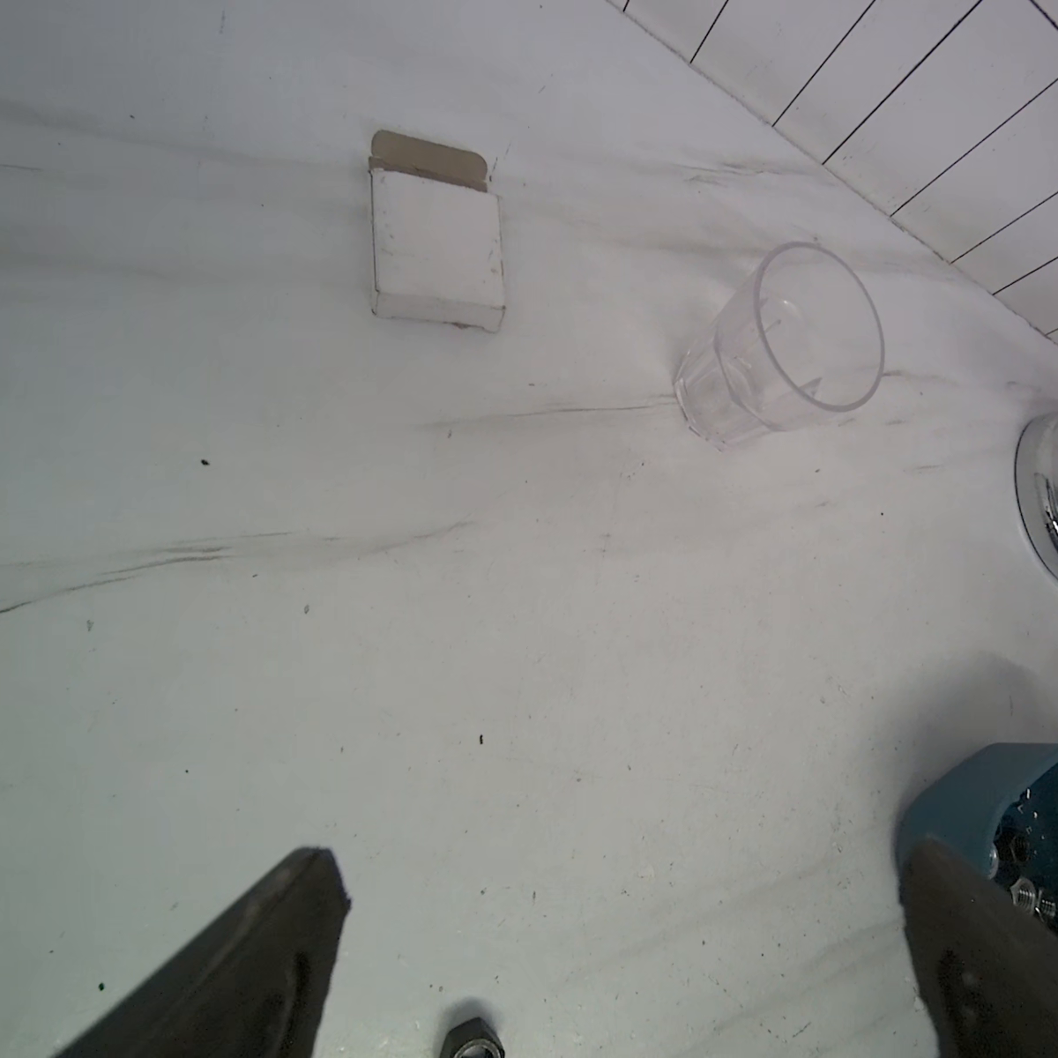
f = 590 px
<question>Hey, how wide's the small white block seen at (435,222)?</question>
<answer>about 6.1 cm</answer>
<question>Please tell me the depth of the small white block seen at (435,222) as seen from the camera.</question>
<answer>about 28.8 cm</answer>
